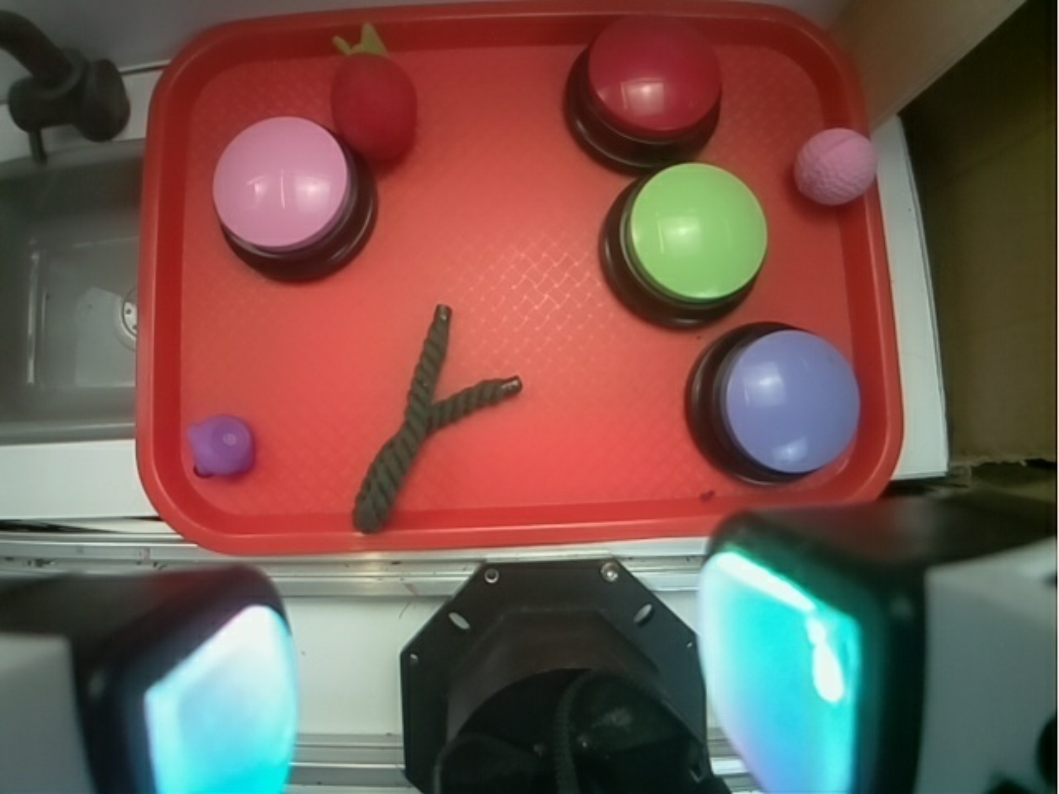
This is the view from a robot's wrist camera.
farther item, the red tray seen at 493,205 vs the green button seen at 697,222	the red tray
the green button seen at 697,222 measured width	6.5 centimetres
